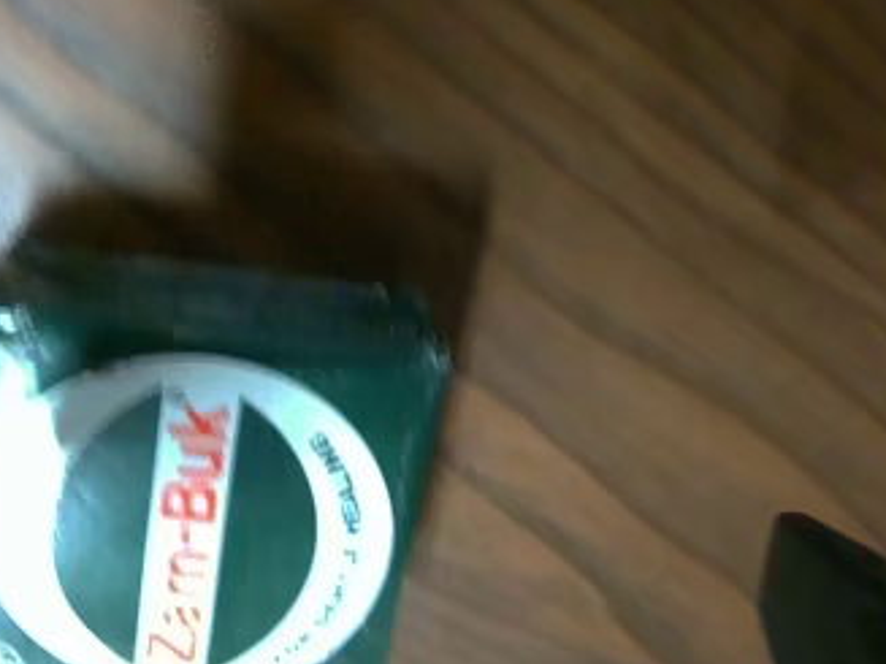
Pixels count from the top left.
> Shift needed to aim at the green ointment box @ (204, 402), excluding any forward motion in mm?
16 millimetres left, 15 millimetres up
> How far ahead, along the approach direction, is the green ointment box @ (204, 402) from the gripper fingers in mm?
19 millimetres
